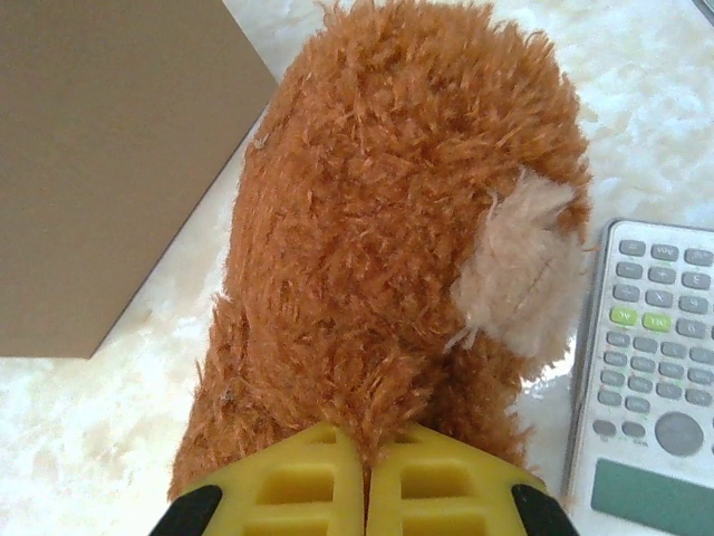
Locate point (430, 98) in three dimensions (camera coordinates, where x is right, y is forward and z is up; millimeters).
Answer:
(15, 87, 35)

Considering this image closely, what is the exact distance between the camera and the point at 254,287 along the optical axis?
9.4 centimetres

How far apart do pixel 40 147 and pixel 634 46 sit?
31.6 centimetres

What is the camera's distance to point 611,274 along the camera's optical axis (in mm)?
214

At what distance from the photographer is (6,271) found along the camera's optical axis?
215 millimetres

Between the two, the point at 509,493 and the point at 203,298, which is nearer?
the point at 509,493

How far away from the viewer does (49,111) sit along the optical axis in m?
0.192

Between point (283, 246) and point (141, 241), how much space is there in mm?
222

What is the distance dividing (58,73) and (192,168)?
0.096 metres

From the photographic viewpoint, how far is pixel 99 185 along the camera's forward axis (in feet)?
0.759

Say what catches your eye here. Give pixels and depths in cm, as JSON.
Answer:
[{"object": "shut box", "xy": [113, 168], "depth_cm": 23.2}, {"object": "plush", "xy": [391, 223], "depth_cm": 8.5}]

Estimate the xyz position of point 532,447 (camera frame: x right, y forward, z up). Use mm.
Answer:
(88, 218, -87)

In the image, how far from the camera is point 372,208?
0.281 feet

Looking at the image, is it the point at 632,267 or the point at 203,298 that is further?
the point at 203,298

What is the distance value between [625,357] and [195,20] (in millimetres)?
271

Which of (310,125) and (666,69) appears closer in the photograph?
(310,125)

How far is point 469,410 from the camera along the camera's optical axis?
90mm

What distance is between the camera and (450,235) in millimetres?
84
